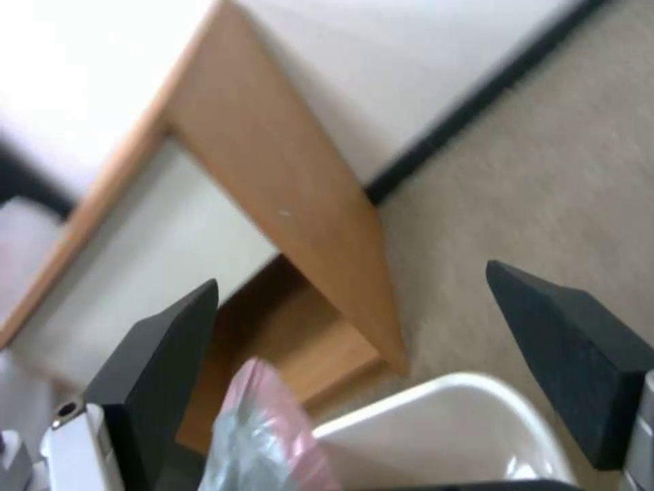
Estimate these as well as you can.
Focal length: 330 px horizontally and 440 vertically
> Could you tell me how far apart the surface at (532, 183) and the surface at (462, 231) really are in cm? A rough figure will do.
12 cm
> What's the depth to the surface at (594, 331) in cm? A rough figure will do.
8 cm
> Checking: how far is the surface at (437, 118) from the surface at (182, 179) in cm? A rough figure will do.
51 cm
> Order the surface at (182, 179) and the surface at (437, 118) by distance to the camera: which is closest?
The surface at (182, 179)
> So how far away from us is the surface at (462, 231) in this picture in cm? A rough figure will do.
57 cm
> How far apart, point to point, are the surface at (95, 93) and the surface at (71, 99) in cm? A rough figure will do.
5 cm
